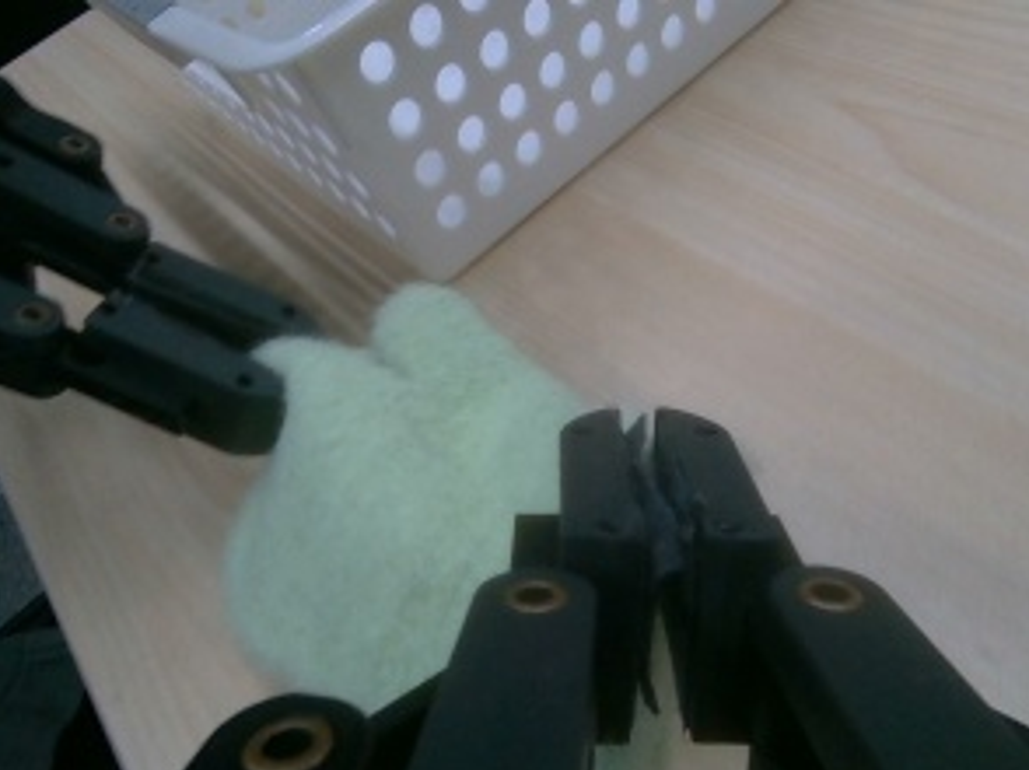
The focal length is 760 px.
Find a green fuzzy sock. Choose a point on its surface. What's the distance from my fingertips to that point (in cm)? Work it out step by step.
Where the fingertips would meet: pixel (625, 464), depth ≈ 11.2 cm
Green fuzzy sock: pixel (414, 453), depth ≈ 12.2 cm
Forward = object depth - fingertip depth = 12.2 - 11.2 = 1.0 cm
Right of the fingertips ≈ -3.3 cm
Down from the fingertips ≈ -0.1 cm
Straight-line distance = sqrt(forward^2 + right^2 + down^2) = sqrt(1.0^2 + (-3.3)^2 + (-0.1)^2) = 3.4 cm
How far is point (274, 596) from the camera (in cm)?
12.1
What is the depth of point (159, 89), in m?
0.360
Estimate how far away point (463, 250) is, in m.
0.222
